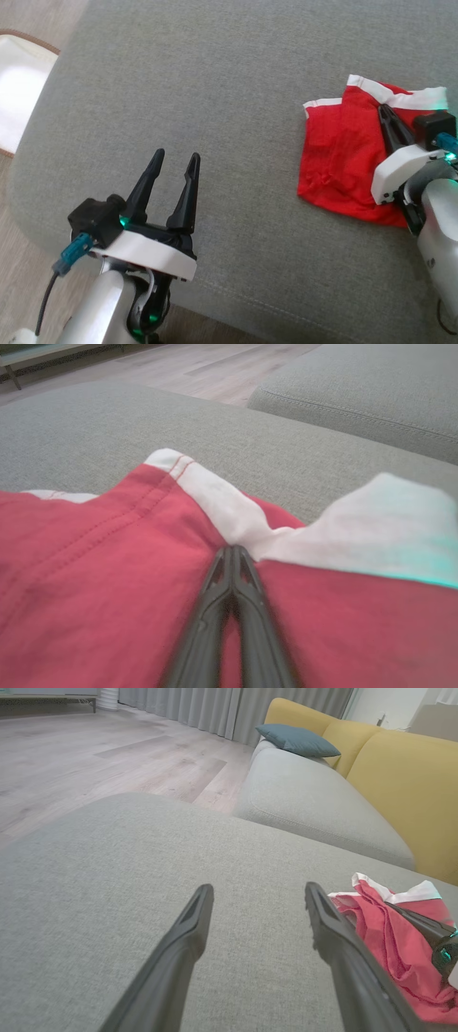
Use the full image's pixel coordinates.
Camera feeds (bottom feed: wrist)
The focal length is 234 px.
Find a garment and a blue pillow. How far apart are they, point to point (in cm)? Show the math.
Garment: pixel (391, 946), depth ~ 22.3 cm
Blue pillow: pixel (298, 741), depth ~ 153.2 cm
Difference in the image plane ~ 94.0 cm
Depth difference = 153.2 - 22.3 = 130.9 cm
Straight-line distance = sqrt(difference in the image plane**2 + depth difference**2) = sqrt(94.0**2 + 130.9**2) = 161.2 cm
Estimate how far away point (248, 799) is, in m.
0.676
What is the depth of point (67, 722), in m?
1.819
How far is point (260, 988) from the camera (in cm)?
18.9
